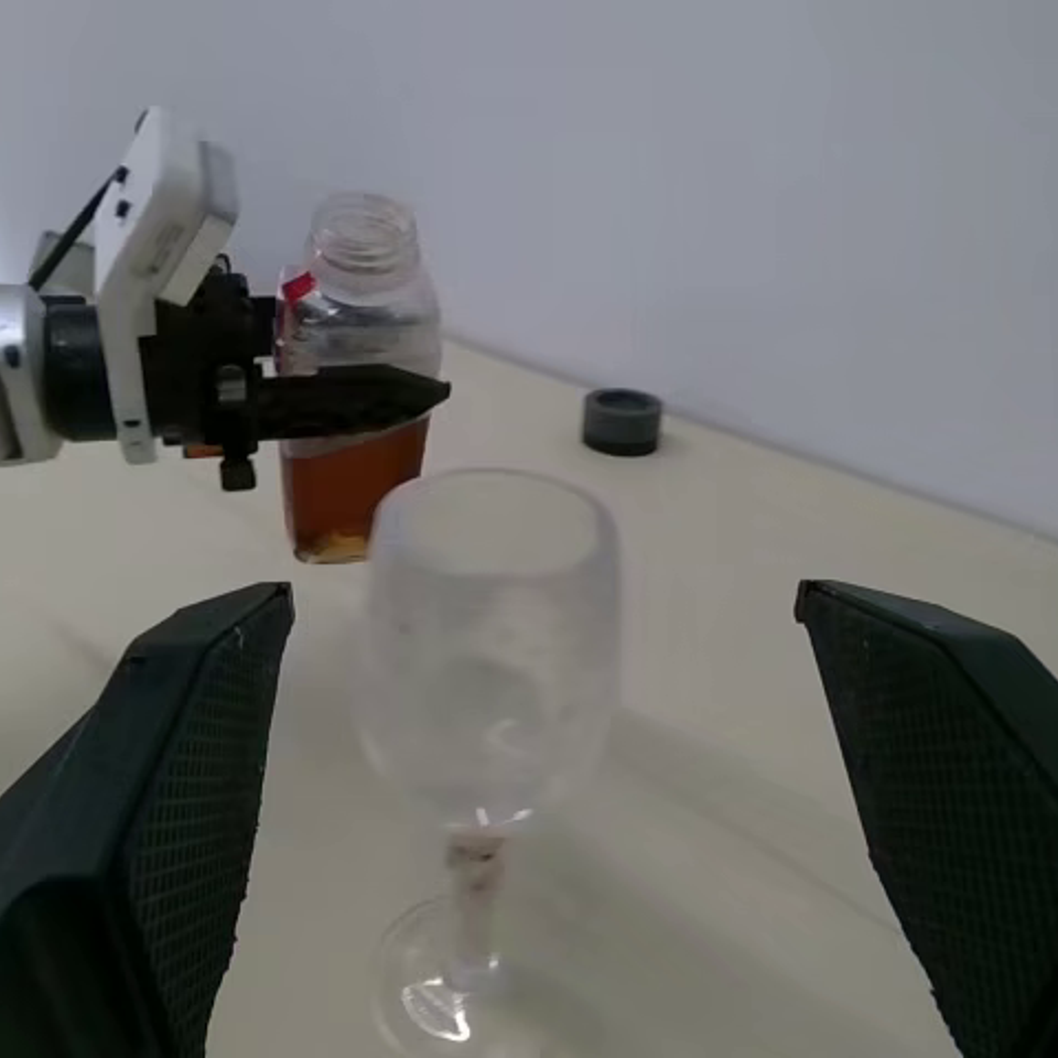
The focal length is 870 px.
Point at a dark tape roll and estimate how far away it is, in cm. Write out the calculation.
Position in the image: (622, 419)
Endpoints: (583, 422), (662, 422)
Apparent size = 662 − 583 = 79 px
Real size ≈ 6.2 cm
Depth = focal length × real size ÷ apparent size = 870 × 6.2 ÷ 79 = 68.3 cm
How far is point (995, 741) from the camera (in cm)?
6.7
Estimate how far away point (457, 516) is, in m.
0.233
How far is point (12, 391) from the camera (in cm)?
29.7
